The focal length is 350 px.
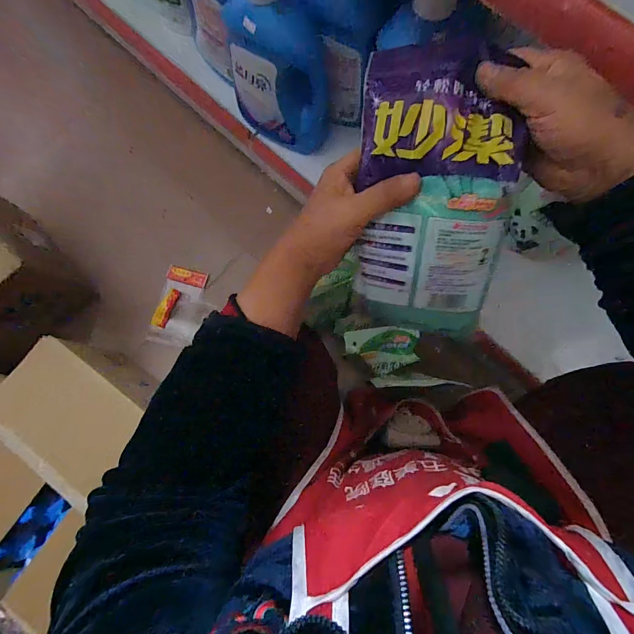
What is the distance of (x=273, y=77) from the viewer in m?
0.602

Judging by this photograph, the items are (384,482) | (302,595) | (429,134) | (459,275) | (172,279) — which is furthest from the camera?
(172,279)

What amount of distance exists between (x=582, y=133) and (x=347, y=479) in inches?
13.56

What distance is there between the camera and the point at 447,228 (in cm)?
27.1

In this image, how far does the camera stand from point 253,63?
0.594 metres

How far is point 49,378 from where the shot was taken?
559 millimetres

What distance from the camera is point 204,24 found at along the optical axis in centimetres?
67.8

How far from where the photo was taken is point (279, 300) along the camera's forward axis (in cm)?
29.2

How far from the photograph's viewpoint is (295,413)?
0.394 metres

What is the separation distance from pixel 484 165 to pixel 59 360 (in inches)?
25.87

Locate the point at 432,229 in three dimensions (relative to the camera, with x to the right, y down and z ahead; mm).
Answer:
(92, -70, 276)

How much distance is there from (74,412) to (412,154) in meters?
0.619

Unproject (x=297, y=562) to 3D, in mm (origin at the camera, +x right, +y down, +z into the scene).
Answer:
(-12, 146, 206)

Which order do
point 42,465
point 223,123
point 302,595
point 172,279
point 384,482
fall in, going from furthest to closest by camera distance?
1. point 223,123
2. point 172,279
3. point 42,465
4. point 384,482
5. point 302,595

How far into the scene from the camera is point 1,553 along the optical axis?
0.528 metres

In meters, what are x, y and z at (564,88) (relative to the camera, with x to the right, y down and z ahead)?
(0.155, -0.144, 0.218)

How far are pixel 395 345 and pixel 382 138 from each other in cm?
44.1

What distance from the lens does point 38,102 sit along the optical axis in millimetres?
919

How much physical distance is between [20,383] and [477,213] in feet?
2.241

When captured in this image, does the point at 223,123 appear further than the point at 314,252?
Yes

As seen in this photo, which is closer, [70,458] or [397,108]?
[397,108]

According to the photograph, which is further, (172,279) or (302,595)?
(172,279)

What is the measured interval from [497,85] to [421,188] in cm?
8.3
